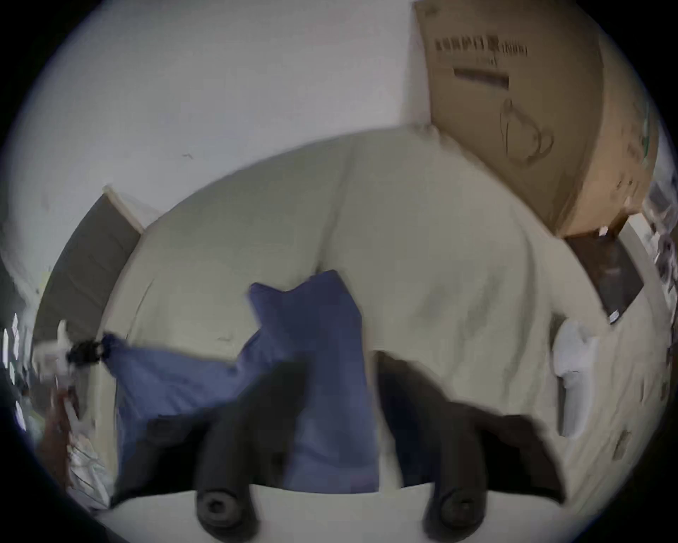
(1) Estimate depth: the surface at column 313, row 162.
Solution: Approx. 18.2 inches
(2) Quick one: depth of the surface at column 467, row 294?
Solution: Approx. 7.2 inches
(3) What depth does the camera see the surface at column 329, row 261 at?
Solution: Approx. 10.0 inches
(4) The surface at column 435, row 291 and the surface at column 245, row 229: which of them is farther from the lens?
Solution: The surface at column 245, row 229
